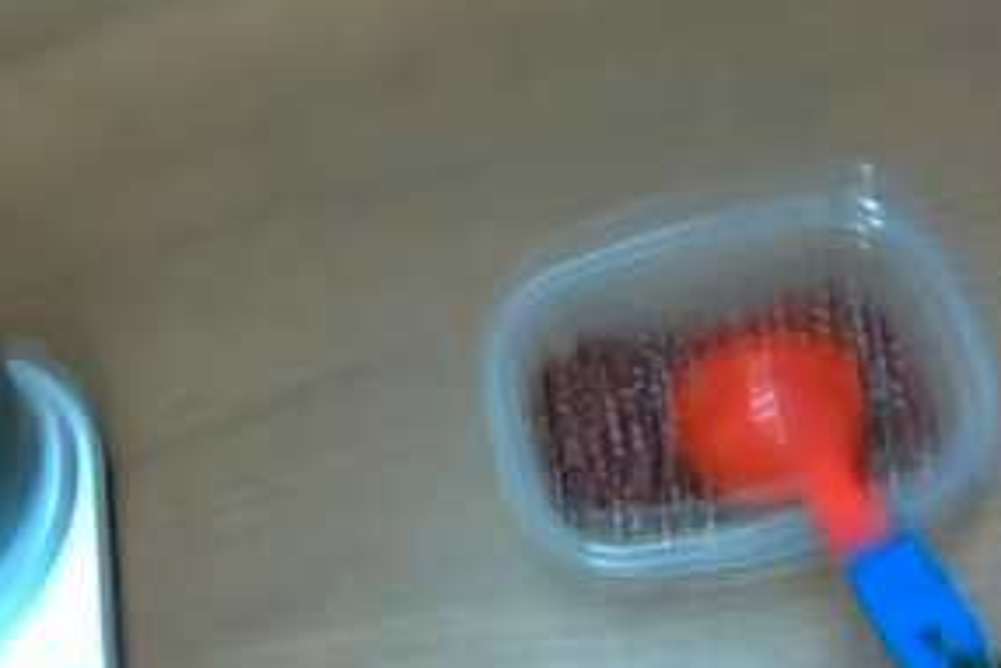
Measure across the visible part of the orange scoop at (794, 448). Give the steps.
Actual size ~ 5.4 cm
Edges: (693, 469), (861, 436)
Size in the image = sqrt((861 - 693)**2 + (469 - 436)**2) = 171 px
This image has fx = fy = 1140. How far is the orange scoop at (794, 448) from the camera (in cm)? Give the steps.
Distance = focal length * actual size / size in the image = 1140 * 5.4 / 171 = 36.0 cm
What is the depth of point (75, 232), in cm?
58.3
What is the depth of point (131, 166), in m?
0.594
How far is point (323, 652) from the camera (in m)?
0.447
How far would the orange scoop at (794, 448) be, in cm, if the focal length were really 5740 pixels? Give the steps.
Distance = focal length * actual size / size in the image = 5740 * 5.4 / 171 = 181.3 cm
